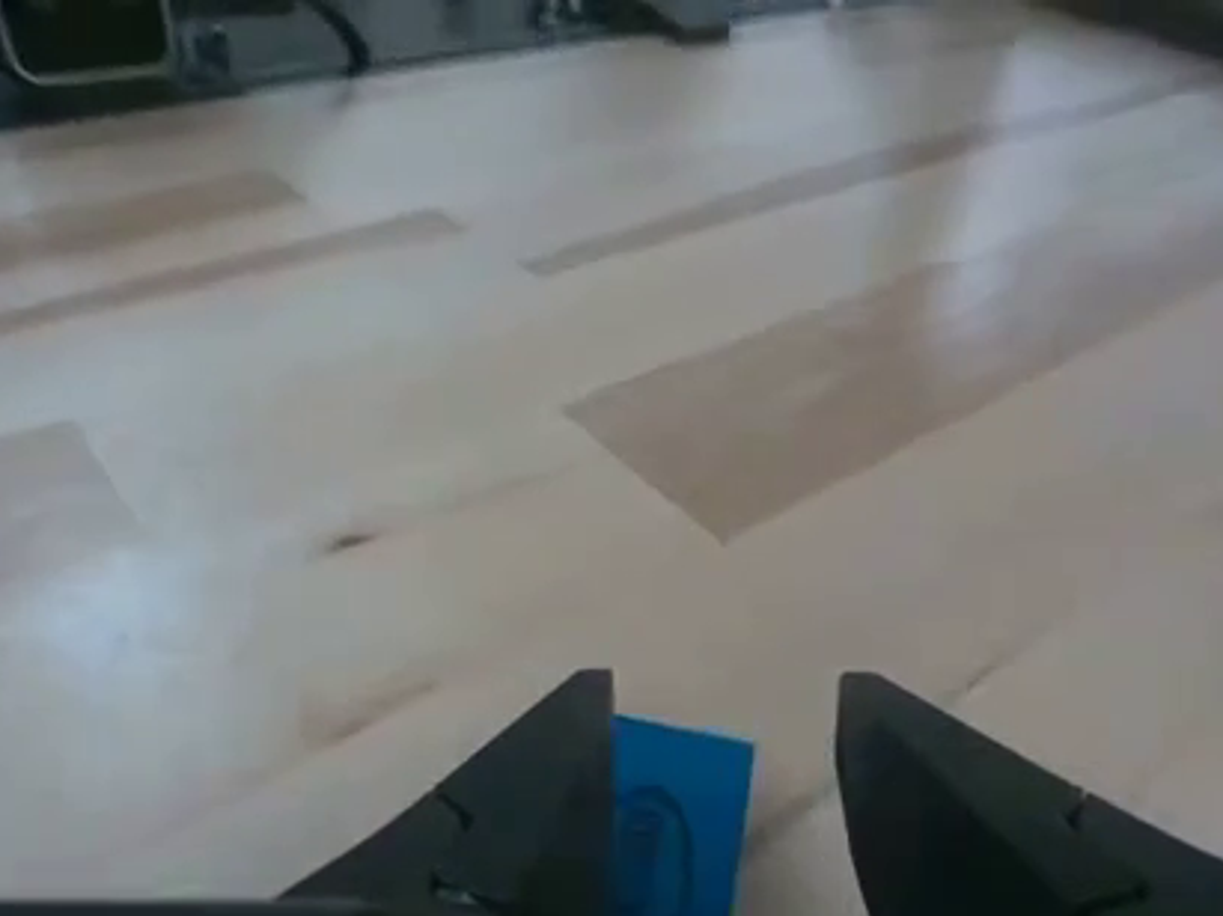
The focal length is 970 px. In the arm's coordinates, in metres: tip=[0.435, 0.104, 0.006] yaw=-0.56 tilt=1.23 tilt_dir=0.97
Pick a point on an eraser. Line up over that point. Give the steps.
Eraser: at (665, 858)
Spot straight below the gripper: (722, 735)
Gap right in the picture ≈ -0.007 m
Gap up in the picture ≈ -0.016 m
Picture right, in the arm's axes = (cos(yaw), sin(yaw)) = (cos(-0.56), sin(-0.56)) = (0.847, -0.531)
Picture up, in the arm's axes = (-sin(yaw), cos(yaw)) = (0.531, 0.847)
Move = gap right × picture right + gap up × picture up = -0.007 × (0.847, -0.531) + (-0.016) × (0.531, 0.847) = (-0.014, -0.010) m
Goal = tip + move = (0.435, 0.104) + (-0.014, -0.010) = (0.421, 0.094) m
Length of the move = √((-0.014)² + (-0.010)²) = 0.017 m
Lined up before the move (within 0.02 m)? 0.017 < 0.02, so yes
